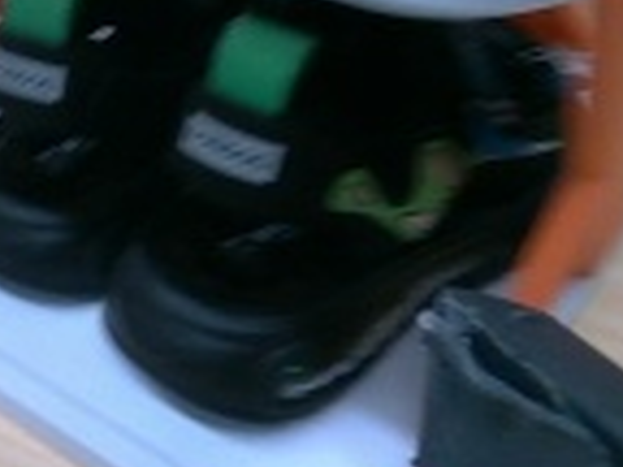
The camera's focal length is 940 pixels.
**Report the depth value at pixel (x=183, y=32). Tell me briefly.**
About 28.2 cm from the camera.

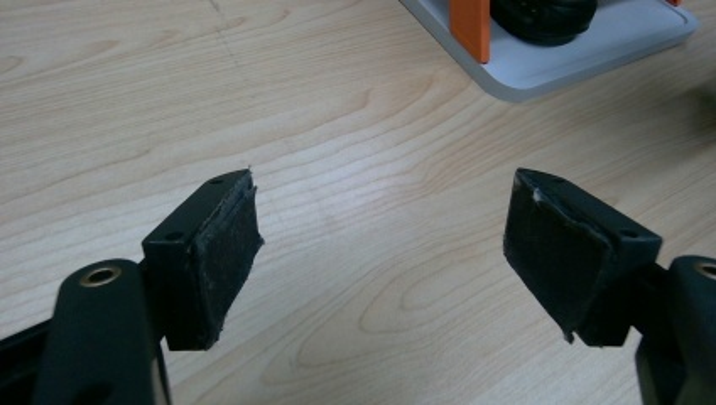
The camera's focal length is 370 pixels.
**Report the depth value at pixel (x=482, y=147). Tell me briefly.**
About 22.7 cm from the camera.

